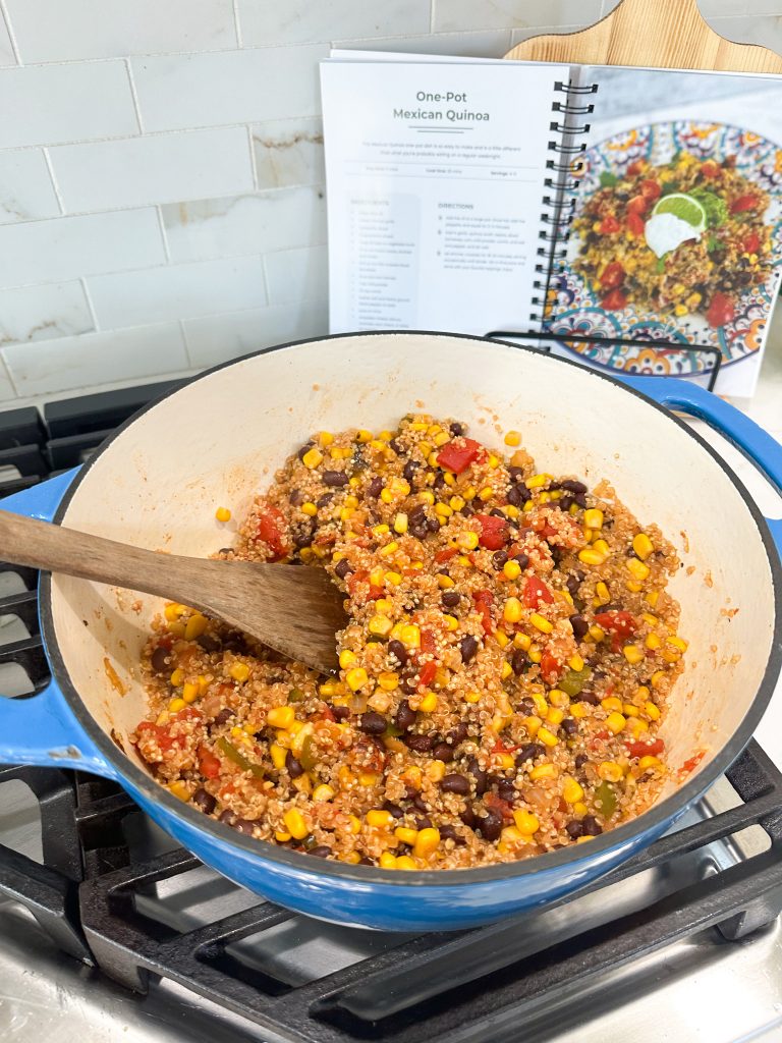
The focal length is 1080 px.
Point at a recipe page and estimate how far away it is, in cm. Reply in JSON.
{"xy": [436, 191], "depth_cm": 78.8}
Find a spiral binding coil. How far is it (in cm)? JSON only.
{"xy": [561, 186], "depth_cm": 78.0}
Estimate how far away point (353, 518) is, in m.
0.733
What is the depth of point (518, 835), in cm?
58.9
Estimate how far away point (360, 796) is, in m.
0.614
